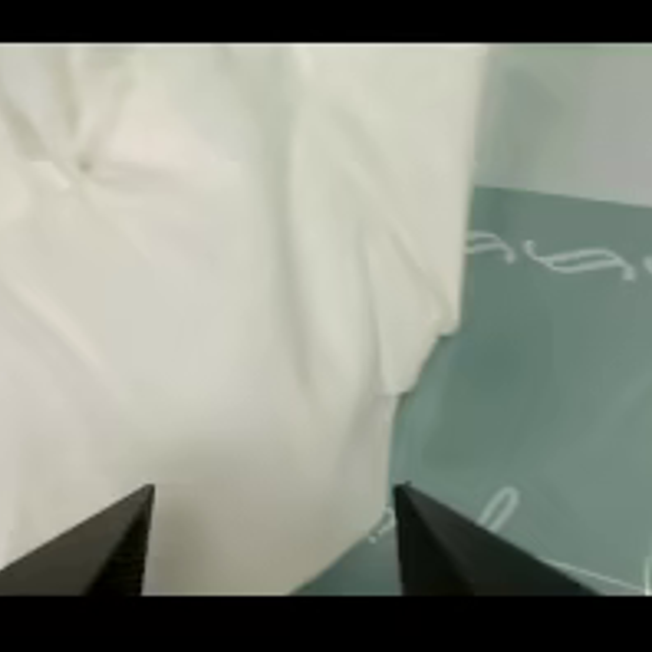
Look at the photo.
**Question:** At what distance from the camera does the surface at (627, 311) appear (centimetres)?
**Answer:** 24.3 centimetres

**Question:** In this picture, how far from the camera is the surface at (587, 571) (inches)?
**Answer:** 11.1 inches

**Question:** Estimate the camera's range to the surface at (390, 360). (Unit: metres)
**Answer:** 0.278 metres

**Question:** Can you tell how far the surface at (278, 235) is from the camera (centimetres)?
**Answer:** 27.8 centimetres

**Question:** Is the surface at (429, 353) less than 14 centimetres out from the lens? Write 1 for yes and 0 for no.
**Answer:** 0

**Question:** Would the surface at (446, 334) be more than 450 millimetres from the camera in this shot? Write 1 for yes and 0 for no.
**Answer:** 0

